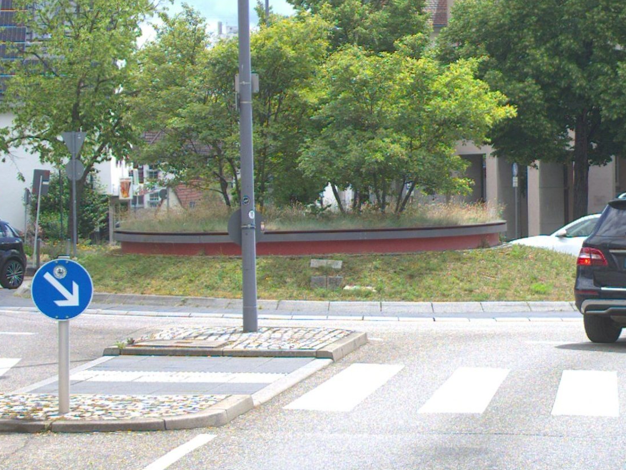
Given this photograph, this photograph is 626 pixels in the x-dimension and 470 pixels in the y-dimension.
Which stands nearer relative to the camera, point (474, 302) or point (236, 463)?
point (236, 463)

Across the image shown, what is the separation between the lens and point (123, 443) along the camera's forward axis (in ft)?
41.4

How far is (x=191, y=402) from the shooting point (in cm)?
1420

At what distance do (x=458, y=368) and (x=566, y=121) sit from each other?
37.1 meters

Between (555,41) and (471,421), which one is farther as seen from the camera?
(555,41)

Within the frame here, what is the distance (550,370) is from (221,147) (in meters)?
15.2

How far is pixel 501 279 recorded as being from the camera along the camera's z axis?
3109 cm

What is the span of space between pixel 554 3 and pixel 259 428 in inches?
1730

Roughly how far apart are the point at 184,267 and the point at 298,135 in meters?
3.98

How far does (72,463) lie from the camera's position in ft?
38.5

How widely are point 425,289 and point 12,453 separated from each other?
18.6 m

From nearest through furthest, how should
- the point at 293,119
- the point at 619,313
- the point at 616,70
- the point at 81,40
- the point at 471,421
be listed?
1. the point at 471,421
2. the point at 619,313
3. the point at 293,119
4. the point at 616,70
5. the point at 81,40

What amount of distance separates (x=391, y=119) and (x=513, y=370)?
14.1 m

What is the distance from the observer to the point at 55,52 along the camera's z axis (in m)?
62.4

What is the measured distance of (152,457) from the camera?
1184 centimetres

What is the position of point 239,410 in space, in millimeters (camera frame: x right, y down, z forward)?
(-518, 1224, 13814)

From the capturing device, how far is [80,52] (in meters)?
59.2

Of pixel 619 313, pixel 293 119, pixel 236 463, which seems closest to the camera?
pixel 236 463

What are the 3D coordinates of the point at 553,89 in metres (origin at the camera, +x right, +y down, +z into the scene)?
(6.70, -4.03, 54.63)

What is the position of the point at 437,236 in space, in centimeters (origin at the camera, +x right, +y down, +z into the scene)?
(204, 2, 3218)

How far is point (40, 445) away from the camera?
12.5m

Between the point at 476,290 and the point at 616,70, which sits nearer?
the point at 476,290

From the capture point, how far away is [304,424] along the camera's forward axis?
45.6 feet
